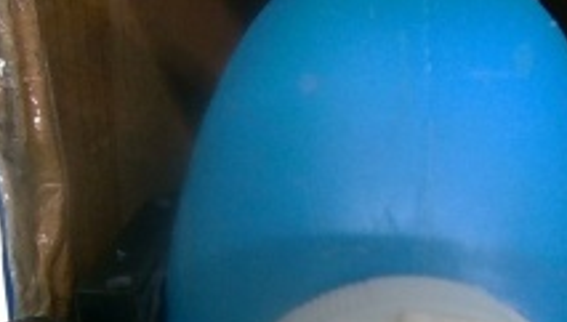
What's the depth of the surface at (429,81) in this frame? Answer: 0.072 metres
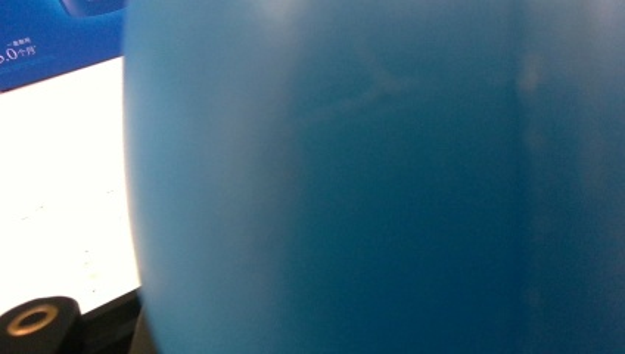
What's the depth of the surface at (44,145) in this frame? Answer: 0.257 metres
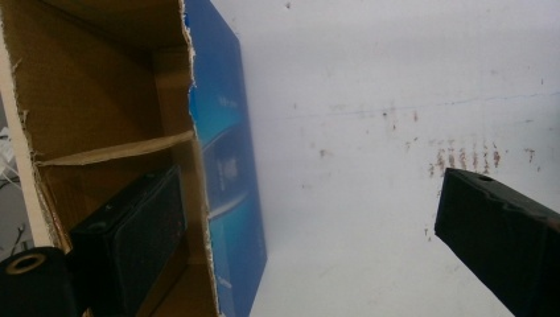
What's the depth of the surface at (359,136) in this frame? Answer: 0.305 metres
